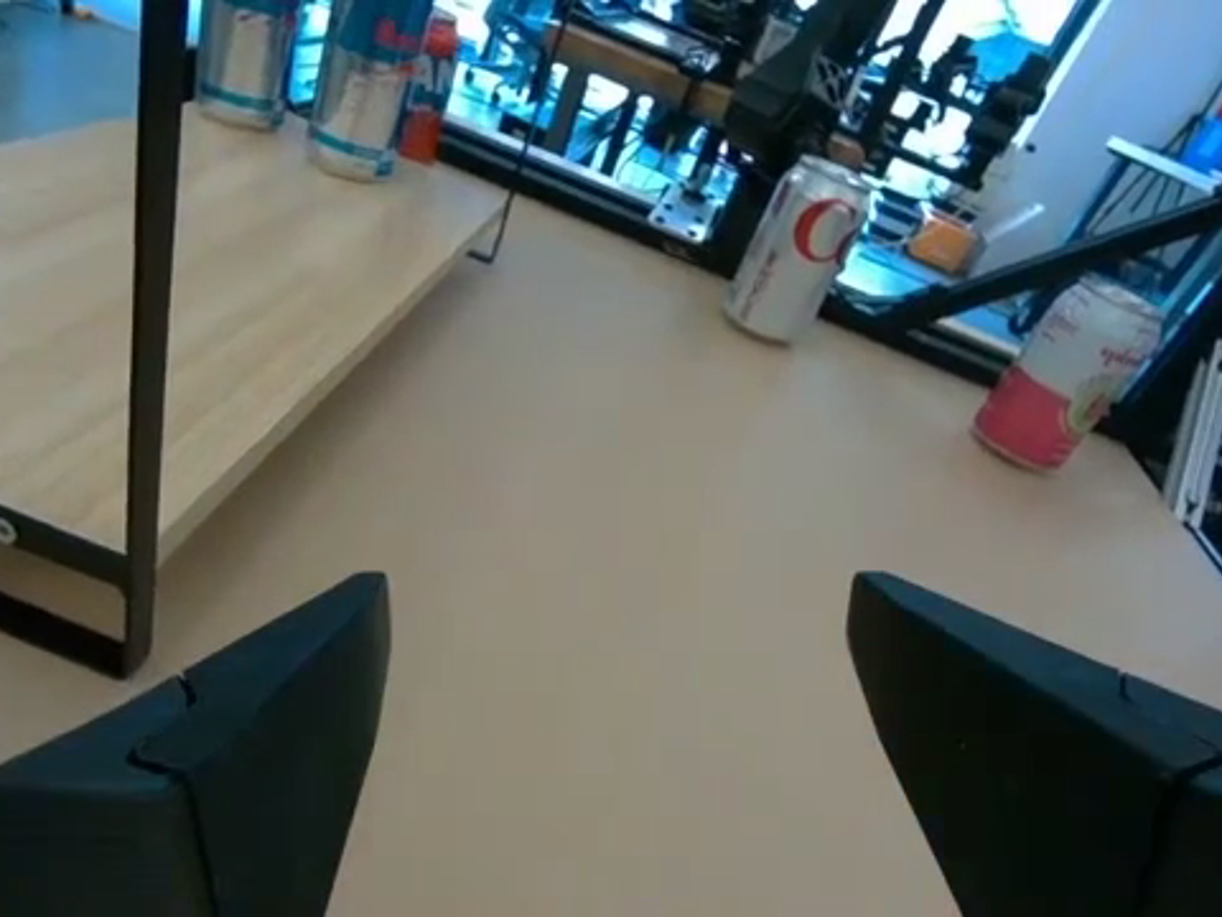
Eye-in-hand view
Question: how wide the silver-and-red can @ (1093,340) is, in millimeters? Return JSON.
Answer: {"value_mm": 67}

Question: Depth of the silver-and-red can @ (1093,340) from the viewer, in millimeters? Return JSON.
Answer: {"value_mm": 517}

